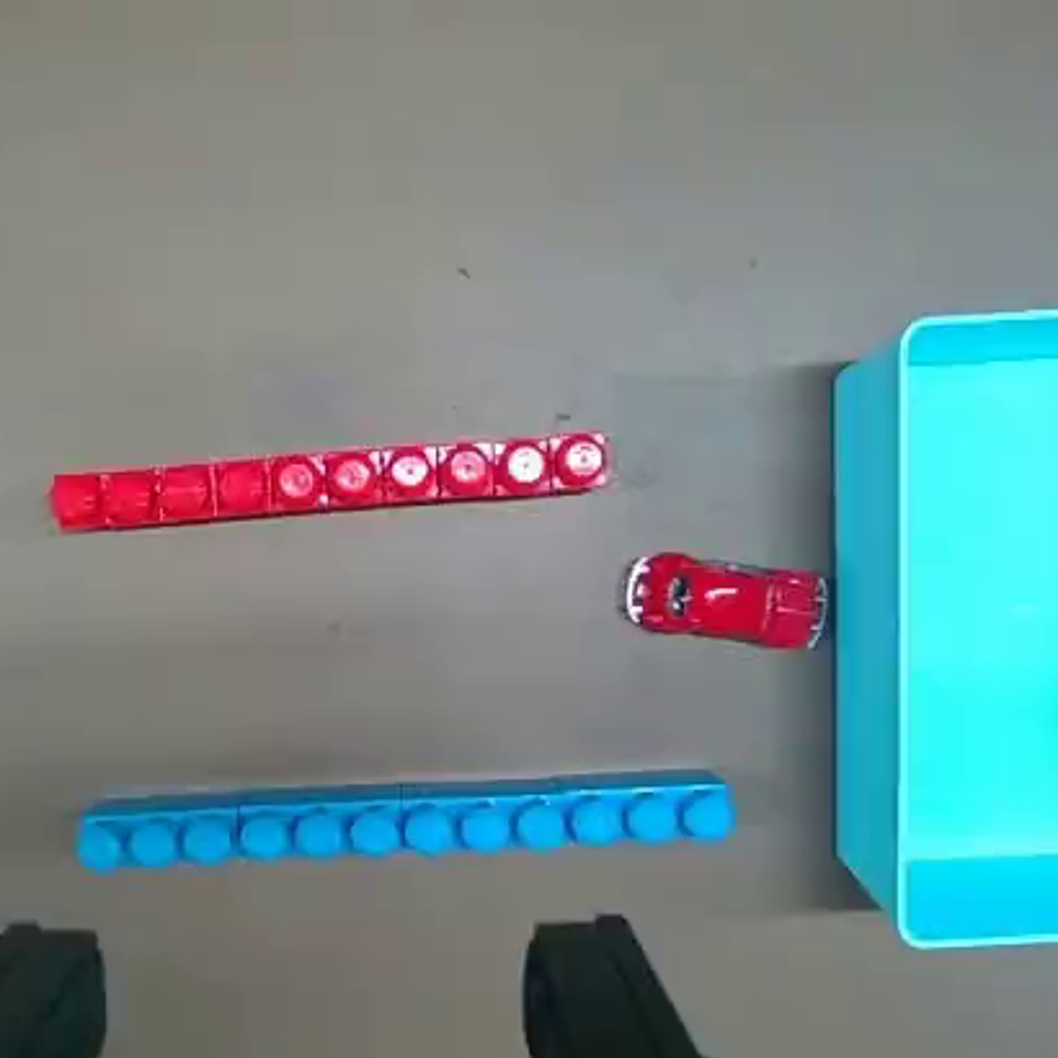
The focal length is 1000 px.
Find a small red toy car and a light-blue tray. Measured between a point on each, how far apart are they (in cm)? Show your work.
Small red toy car: at (772, 607), depth: about 57.4 cm
Light-blue tray: at (1012, 450), depth: about 57.6 cm
Difference across the image: about 16.9 cm
Depth difference = 57.6 - 57.4 = 0.2 cm
Total distance = sqrt(difference across the image^2 + depth difference^2) = sqrt(16.9^2 + 0.2^2) = 16.9 cm
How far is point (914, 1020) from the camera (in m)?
0.619
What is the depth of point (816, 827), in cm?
60.7
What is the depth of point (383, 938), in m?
0.625
